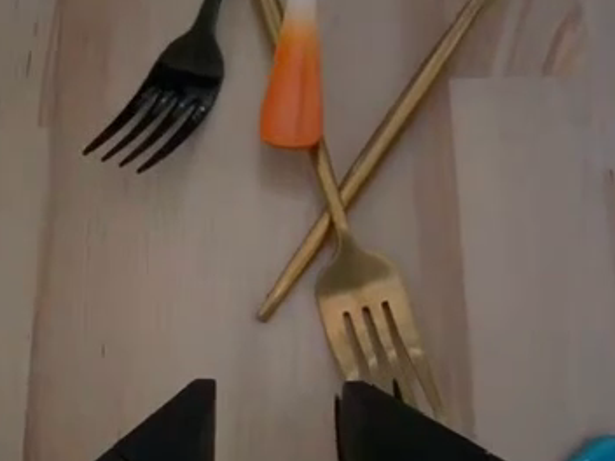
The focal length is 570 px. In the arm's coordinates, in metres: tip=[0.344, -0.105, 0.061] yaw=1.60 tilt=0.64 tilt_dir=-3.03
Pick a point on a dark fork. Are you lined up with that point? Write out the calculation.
Dark fork: pixel (180, 89)
Spot straight below the gripper: (285, 438)
Gap right in the picture ≈ -0.033 m
Gap up in the picture ≈ 0.117 m
Picture right, in the arm's axes = (cos(yaw), sin(yaw)) = (cos(1.60), sin(1.60)) = (-0.029, 1.000)
Picture up, in the arm's axes = (-sin(yaw), cos(yaw)) = (-1.000, -0.029)
Move = gap right * picture right + gap up * picture up = -0.033 * (-0.029, 1.000) + 0.117 * (-1.000, -0.029) = (-0.116, -0.036) m
Goal = tip + move = (0.344, -0.105) + (-0.116, -0.036) = (0.228, -0.141) m
Length of the move = sqrt((-0.116)^2 + (-0.036)^2) = 0.121 m
Lined up (within 0.02 m)? 0.121 >= 0.02, so no
